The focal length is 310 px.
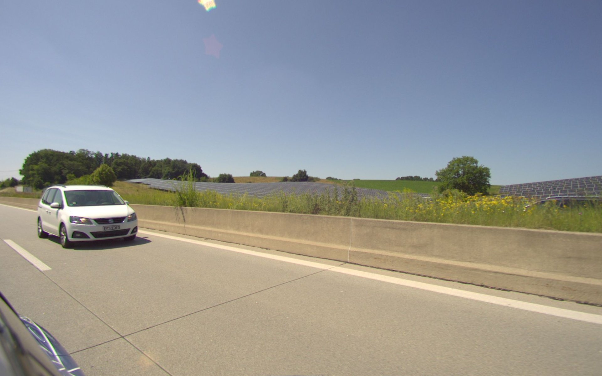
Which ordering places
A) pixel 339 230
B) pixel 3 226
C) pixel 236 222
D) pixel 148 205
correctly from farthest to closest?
pixel 3 226 → pixel 148 205 → pixel 236 222 → pixel 339 230

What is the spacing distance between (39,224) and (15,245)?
7.64 ft

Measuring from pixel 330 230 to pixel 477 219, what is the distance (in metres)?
2.86

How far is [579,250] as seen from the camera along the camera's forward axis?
417cm

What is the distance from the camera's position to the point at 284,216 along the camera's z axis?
780 centimetres

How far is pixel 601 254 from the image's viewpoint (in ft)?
13.3

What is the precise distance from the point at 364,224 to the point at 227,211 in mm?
4673

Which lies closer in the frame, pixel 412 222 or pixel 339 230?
pixel 412 222

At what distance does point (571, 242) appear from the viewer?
425 cm

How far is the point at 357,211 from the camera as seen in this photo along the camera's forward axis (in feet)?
27.2

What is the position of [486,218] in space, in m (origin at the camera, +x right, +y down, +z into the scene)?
(3.34, 0.54, 5.49)

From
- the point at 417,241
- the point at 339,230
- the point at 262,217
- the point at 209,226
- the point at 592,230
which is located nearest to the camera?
the point at 592,230

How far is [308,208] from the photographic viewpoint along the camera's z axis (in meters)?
8.96

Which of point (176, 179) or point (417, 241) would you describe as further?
point (176, 179)

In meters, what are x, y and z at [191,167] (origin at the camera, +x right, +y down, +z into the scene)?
(-4.12, -0.75, 12.30)

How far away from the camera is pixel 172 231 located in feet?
36.7

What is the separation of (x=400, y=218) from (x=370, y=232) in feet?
2.30

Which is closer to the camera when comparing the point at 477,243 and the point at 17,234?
the point at 477,243

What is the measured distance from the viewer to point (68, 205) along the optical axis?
12071 mm

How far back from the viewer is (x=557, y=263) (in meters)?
4.29

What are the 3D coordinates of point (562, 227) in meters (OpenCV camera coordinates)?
(3.93, 0.59, 4.63)

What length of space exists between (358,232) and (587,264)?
3412 millimetres

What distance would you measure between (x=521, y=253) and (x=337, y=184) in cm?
555
